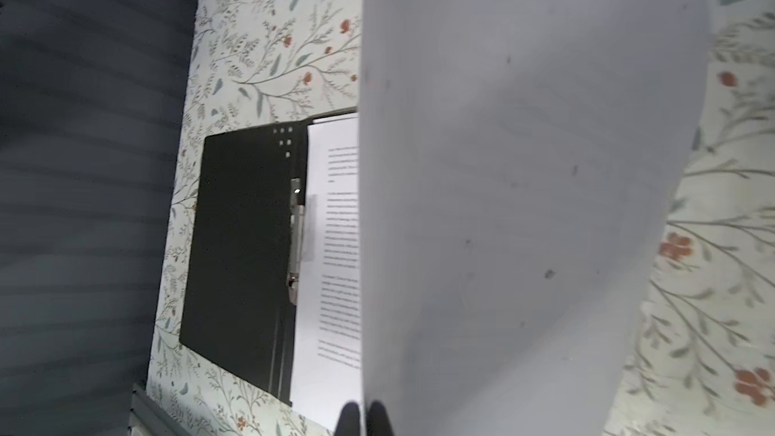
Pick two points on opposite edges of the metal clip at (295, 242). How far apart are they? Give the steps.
True span ~ 13.3 cm
Endpoints: (293, 303), (298, 178)
Span in pixels = sqrt((298 - 293)**2 + (303 - 178)**2) = 125 px
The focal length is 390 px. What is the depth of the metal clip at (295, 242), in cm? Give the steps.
Distance = focal length * true span / span in pixels = 390 * 13.3 / 125 = 41.5 cm
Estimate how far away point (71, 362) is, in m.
0.62
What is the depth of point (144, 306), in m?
0.70
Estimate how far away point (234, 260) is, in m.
0.53
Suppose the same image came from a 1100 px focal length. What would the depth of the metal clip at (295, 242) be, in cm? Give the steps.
Distance = focal length * true span / span in pixels = 1100 * 13.3 / 125 = 117.0 cm
